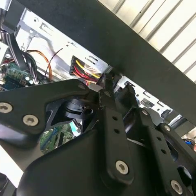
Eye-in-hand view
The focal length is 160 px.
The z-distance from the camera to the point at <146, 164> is 3.1in.
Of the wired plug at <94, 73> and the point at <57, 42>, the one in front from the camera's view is the point at <57, 42>.
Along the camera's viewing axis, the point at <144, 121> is 4.3in out.
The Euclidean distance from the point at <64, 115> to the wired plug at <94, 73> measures 3.2in.
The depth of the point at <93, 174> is 2.5in.
